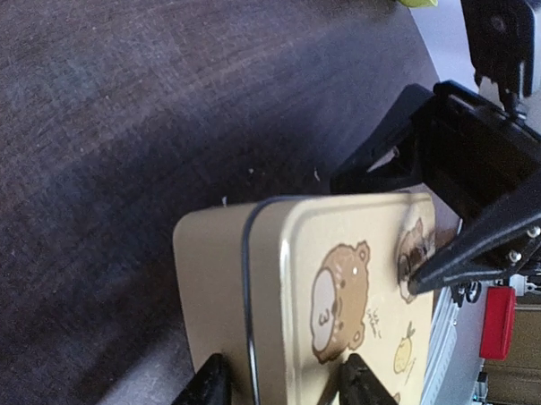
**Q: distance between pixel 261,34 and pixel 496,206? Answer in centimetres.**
Estimated: 15.1 cm.

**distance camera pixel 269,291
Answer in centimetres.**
Depth: 7.3 cm.

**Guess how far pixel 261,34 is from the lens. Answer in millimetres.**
158 mm from the camera.

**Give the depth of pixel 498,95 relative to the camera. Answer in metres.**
Around 0.118 m.

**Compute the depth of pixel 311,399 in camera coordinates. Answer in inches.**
It's about 3.0 in away.

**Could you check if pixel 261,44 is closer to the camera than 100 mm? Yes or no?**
no

